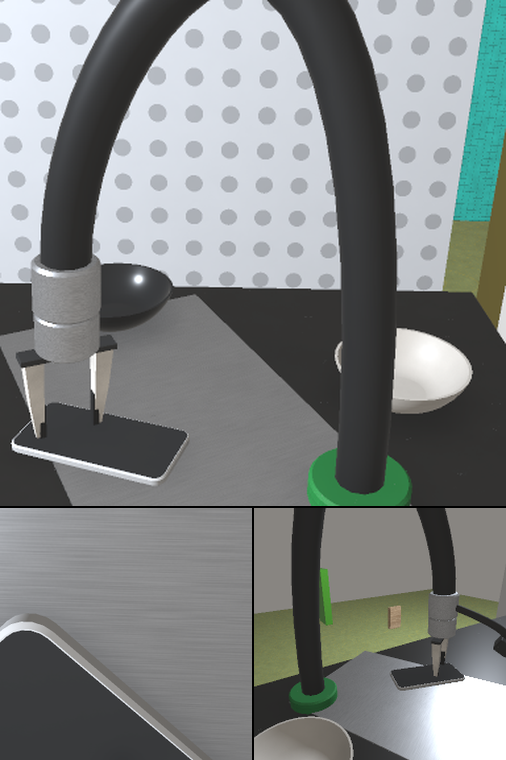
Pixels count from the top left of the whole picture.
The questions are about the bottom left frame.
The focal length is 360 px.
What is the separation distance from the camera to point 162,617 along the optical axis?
110 mm

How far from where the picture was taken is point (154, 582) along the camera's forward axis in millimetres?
104

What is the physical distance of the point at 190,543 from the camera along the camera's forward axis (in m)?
0.10

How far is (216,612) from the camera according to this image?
10.9 centimetres

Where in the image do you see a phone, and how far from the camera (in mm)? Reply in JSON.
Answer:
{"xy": [67, 734], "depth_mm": 125}

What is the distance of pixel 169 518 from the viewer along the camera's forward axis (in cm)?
9.5
